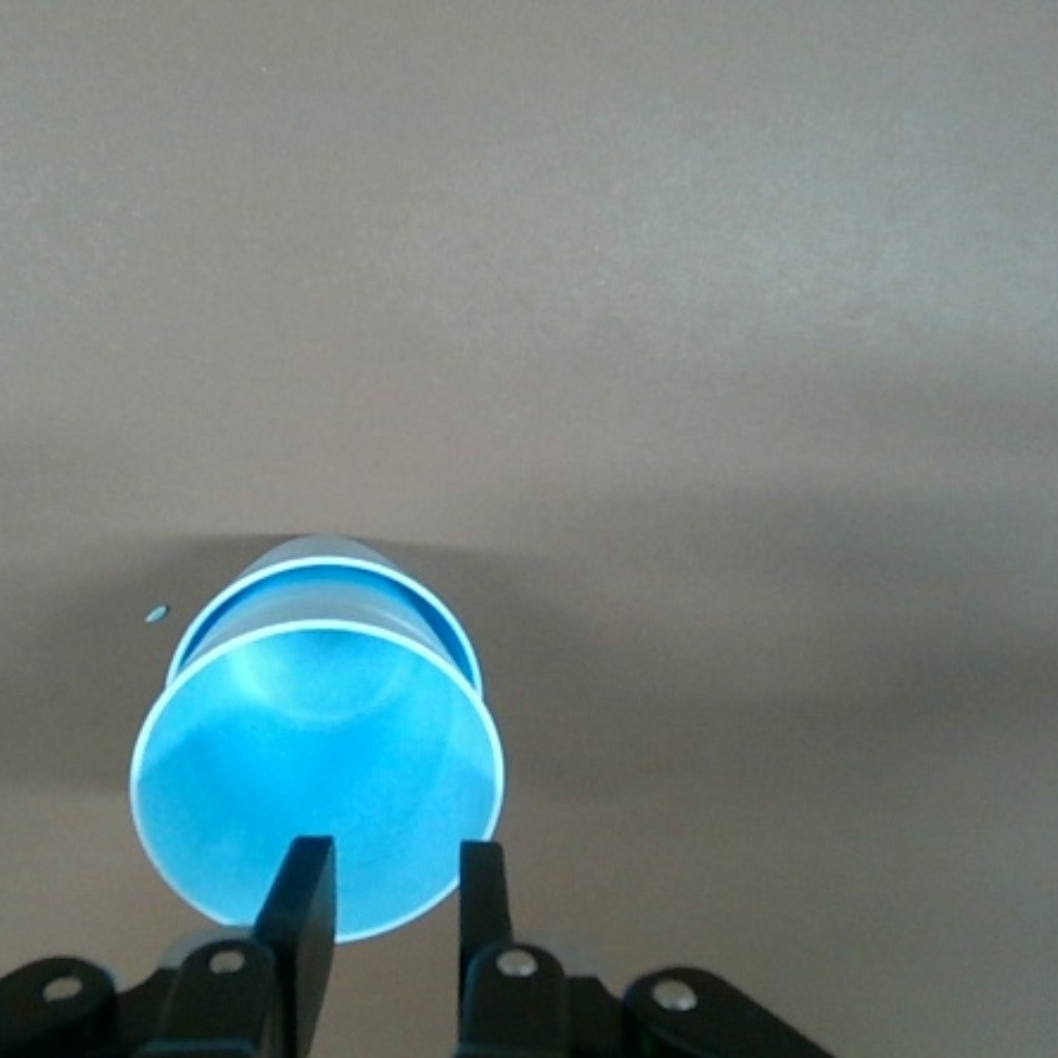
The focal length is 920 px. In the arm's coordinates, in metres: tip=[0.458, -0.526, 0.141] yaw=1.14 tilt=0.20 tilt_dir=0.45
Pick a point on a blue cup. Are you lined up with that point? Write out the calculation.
Blue cup: at (321, 710)
Going straight down, the gripper lands at: (355, 683)
Error right in the image: about -0.011 m
Error up in the image: about -0.009 m
Image right, in the arm's axes = (cos(yaw), sin(yaw)) = (cos(1.14), sin(1.14)) = (0.418, 0.909)
Image up, in the arm's axes = (-sin(yaw), cos(yaw)) = (-0.909, 0.418)
Move = error right * image right + error up * image up = -0.011 * (0.418, 0.909) + (-0.009) * (-0.909, 0.418) = (0.004, -0.014) m
New position = tip + move = (0.458, -0.526) + (0.004, -0.014) = (0.462, -0.540) m
Length of the move = sqrt(0.004^2 + (-0.014)^2) = 0.015 m
Lined up (within 0.02 m)? 0.015 < 0.02, so yes
